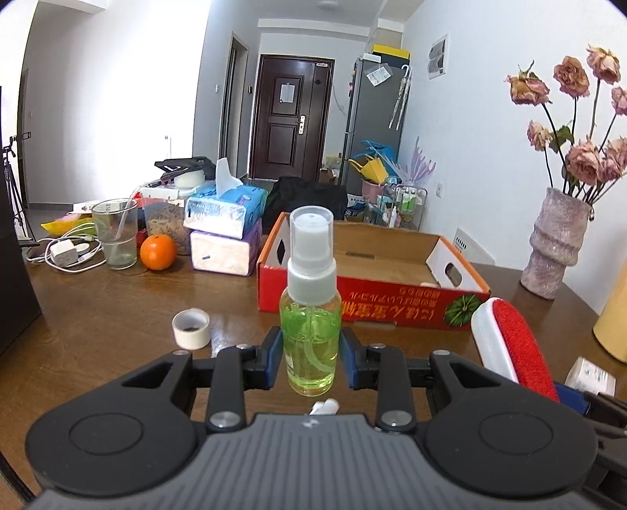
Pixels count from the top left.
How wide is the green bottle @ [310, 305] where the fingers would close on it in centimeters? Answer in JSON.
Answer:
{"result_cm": 2.7}
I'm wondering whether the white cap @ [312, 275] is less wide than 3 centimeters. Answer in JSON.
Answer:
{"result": true}
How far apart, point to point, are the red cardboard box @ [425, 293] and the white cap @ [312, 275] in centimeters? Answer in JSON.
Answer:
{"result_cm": 28.5}
